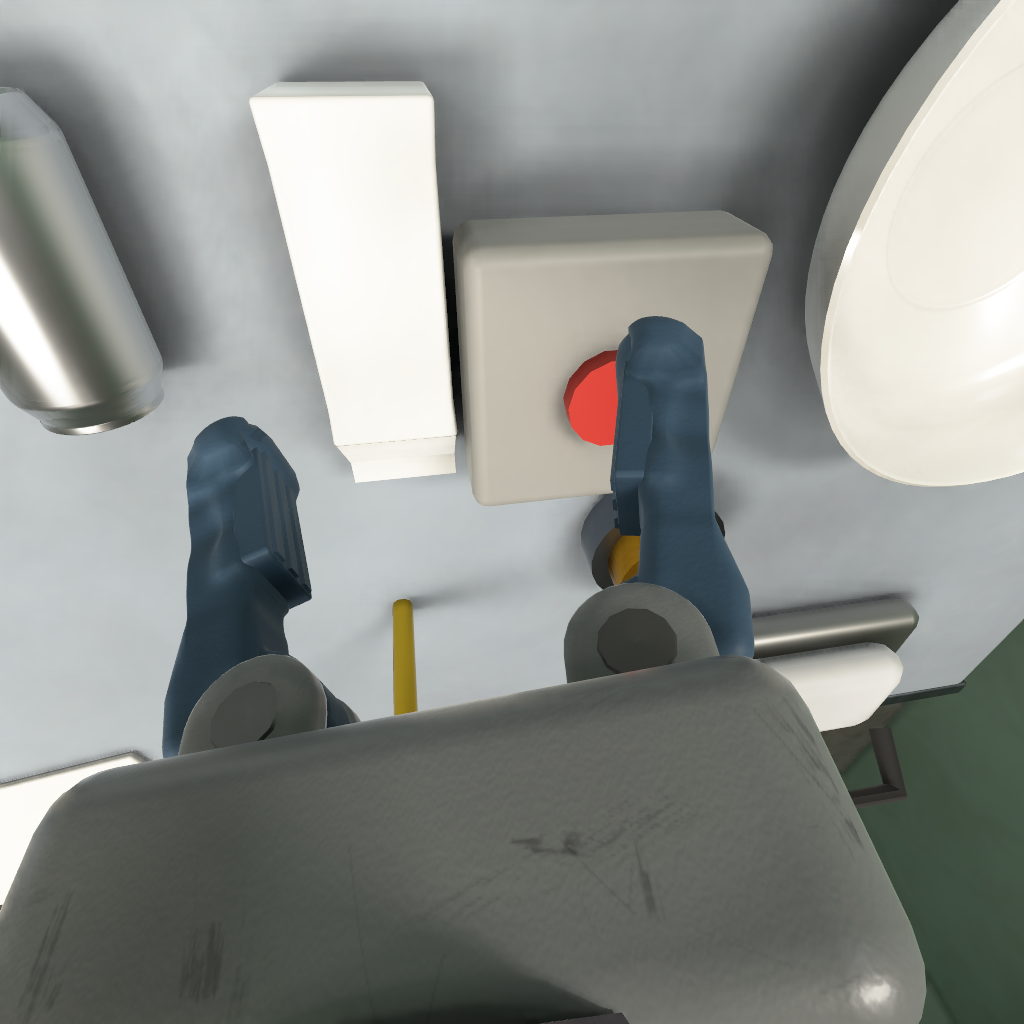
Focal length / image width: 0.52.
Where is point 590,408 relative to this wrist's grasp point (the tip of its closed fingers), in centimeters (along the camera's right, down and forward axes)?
(4.9, -2.4, 12.7)

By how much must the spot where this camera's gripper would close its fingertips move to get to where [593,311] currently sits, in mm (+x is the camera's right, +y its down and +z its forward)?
(48, -60, 108)

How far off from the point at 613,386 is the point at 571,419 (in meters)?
0.023

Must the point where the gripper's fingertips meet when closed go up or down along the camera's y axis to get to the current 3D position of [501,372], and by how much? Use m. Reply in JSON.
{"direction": "up", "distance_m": 0.038}

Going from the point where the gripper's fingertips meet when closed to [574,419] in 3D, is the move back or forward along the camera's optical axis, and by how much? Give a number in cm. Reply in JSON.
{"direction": "forward", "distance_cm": 13.0}

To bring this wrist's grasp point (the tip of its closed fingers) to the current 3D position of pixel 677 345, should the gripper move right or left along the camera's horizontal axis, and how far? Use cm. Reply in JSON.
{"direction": "right", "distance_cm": 4.4}

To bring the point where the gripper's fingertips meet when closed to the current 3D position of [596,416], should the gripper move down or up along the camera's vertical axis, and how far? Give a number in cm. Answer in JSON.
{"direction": "up", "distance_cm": 2.1}

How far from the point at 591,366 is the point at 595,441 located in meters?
0.037

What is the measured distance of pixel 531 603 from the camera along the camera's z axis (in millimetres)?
467

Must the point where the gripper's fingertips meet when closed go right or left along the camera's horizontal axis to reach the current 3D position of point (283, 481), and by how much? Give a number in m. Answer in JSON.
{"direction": "left", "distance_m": 0.034}

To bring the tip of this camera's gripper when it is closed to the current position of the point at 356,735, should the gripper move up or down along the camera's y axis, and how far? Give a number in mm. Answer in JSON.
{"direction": "down", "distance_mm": 43}

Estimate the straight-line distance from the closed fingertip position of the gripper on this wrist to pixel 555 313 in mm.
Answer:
125

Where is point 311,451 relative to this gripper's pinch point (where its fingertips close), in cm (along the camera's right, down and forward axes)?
(-10.7, -1.4, 21.5)

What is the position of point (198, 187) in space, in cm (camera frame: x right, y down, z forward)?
(-13.6, -14.0, 24.0)

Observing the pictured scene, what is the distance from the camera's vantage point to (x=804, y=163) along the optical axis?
10.84 inches

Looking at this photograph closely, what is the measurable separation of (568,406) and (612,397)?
2.0 centimetres

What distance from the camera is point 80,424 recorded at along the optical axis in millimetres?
242

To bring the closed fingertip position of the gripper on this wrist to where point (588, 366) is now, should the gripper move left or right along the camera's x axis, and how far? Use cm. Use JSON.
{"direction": "right", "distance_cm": 4.7}

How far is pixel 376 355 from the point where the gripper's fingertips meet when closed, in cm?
13.6

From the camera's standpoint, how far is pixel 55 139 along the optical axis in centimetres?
19.8
